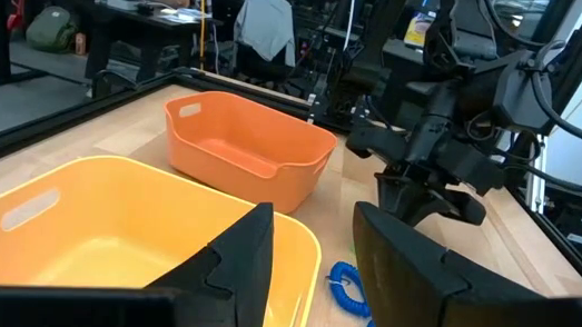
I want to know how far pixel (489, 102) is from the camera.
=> Around 377 millimetres.
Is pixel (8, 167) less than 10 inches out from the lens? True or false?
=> False
